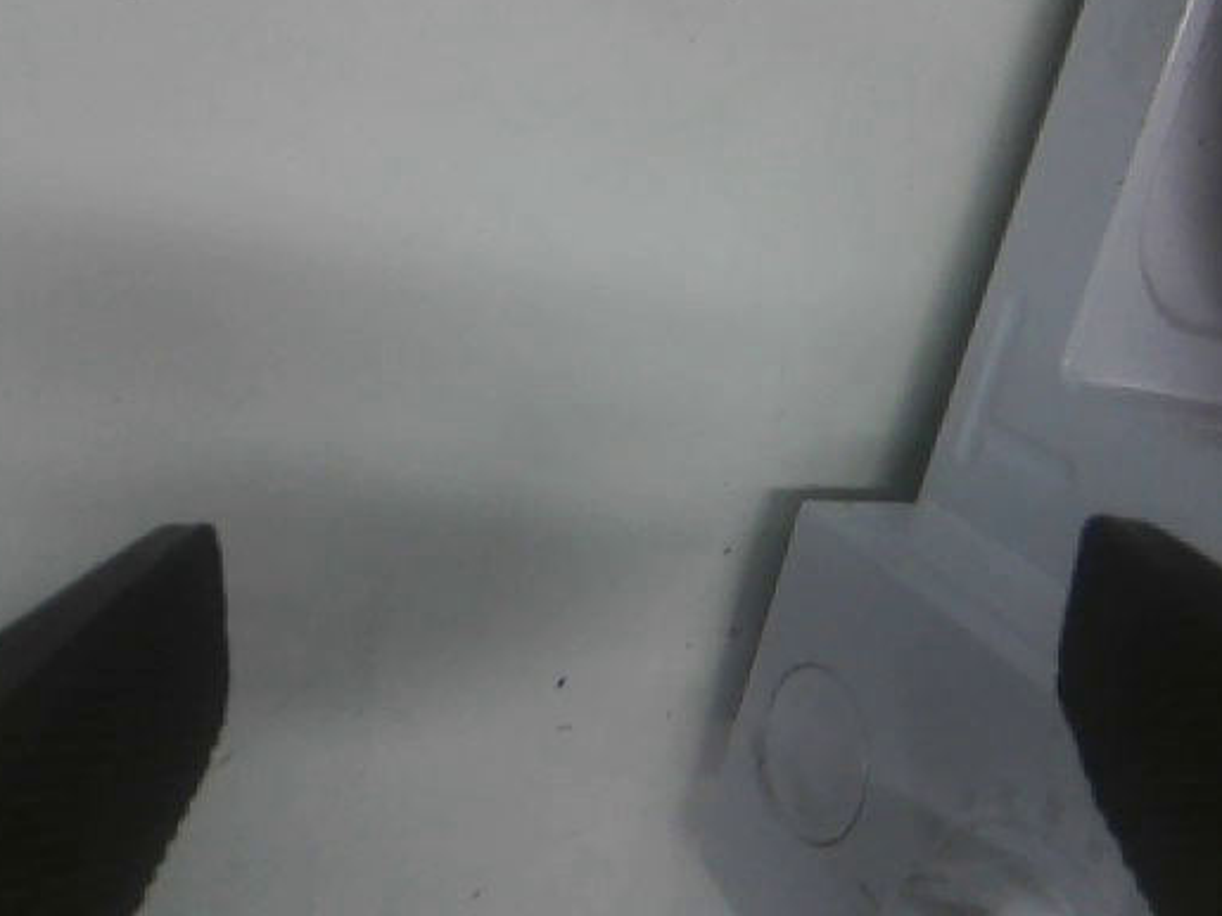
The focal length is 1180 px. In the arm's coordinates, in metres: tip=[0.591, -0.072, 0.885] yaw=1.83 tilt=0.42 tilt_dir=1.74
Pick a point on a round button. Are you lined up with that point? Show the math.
Round button: pixel (807, 753)
Going straight down, the gripper lands at: (358, 215)
Offset right in the image ≈ 0.077 m
Offset up in the image ≈ -0.118 m
Image right, in the arm's axes = (cos(yaw), sin(yaw)) = (cos(1.83), sin(1.83)) = (-0.256, 0.967)
Image up, in the arm's axes = (-sin(yaw), cos(yaw)) = (-0.967, -0.256)
Move = offset right * image right + offset up * image up = 0.077 * (-0.256, 0.967) + (-0.118) * (-0.967, -0.256) = (0.094, 0.105) m
Target = tip + move = (0.591, -0.072) + (0.094, 0.105) = (0.685, 0.033) m
Length of the move = sqrt(0.094^2 + 0.105^2) = 0.141 m
Lined up (within 0.02 m)? 0.141 >= 0.02, so no
